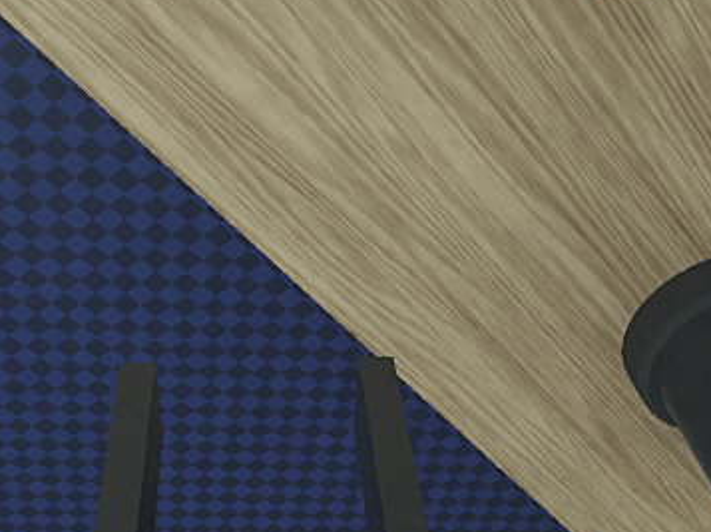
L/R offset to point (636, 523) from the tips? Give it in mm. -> 202 mm to the right
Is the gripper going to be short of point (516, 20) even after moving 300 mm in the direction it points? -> no
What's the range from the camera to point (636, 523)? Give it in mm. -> 441 mm
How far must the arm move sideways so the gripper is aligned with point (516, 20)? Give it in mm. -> 92 mm to the right
